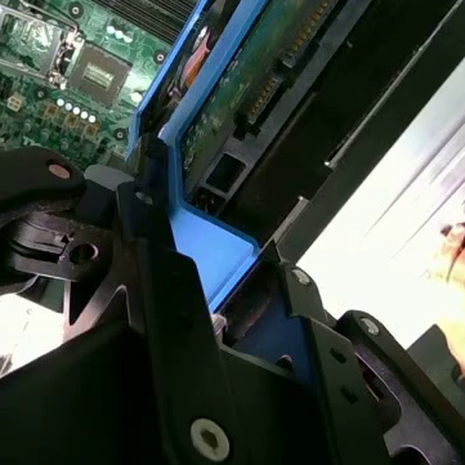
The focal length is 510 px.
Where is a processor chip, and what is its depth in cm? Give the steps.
Location: (101, 72)
Edges: (76, 63), (121, 86)
Size in pixels = √((121 − 76)² + (86 − 63)²) = 51 px
Actual size ≈ 4.0 cm
Depth = focal length × actual size / size in pixels = 510 × 4.0 / 51 = 40.0 cm
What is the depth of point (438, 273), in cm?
48.2
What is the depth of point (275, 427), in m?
0.08
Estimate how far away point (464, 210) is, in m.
0.47
